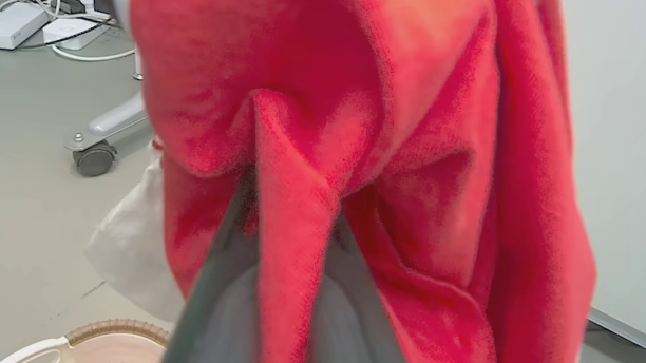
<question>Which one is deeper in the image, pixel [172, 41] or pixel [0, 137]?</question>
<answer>pixel [0, 137]</answer>
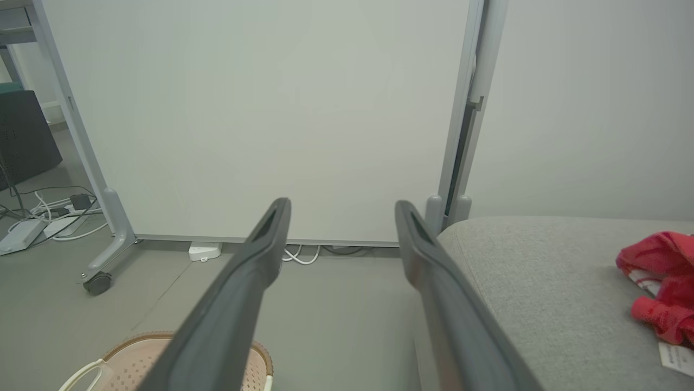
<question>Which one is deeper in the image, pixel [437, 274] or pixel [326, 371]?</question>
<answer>pixel [326, 371]</answer>
